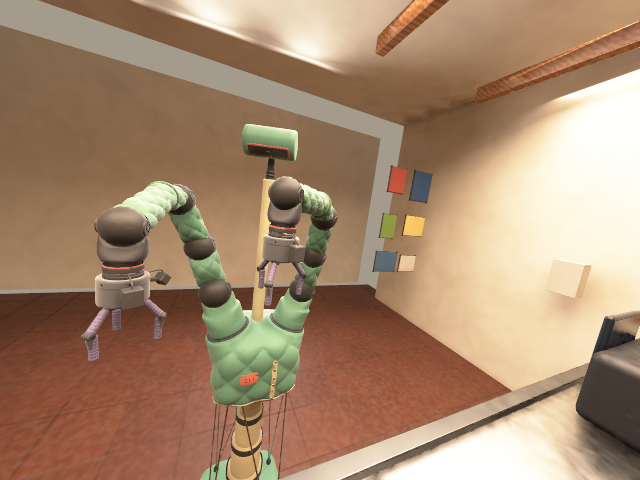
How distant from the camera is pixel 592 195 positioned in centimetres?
206.2

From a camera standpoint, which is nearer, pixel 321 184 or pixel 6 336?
pixel 6 336

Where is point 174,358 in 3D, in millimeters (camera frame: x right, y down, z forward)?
(-1517, 1236, 2357)

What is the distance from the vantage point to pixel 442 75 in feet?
8.76

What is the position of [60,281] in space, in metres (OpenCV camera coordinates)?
(-3.977, 0.636, 3.464)

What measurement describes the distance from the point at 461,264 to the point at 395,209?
1.64 metres

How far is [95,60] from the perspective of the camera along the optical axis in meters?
3.17

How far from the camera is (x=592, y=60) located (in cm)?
165.5

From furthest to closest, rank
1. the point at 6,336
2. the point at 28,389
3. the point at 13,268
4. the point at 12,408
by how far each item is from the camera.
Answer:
the point at 13,268, the point at 6,336, the point at 28,389, the point at 12,408

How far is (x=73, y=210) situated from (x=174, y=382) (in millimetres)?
3204

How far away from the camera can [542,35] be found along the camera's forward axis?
1.96 metres

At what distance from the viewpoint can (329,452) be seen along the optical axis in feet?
5.40

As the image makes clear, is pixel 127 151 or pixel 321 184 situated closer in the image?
pixel 127 151

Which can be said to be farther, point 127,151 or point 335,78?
point 127,151

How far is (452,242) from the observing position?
327.3cm

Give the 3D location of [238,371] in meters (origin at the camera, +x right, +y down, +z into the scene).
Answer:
(-0.302, 0.487, 0.837)

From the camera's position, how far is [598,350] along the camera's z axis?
86.6 cm

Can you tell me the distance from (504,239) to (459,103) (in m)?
2.04

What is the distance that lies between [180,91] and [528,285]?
17.862 feet

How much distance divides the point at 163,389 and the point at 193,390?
250mm

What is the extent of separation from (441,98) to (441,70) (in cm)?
66.5

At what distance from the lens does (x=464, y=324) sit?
3.05 meters

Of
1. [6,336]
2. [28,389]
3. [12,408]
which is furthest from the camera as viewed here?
[6,336]
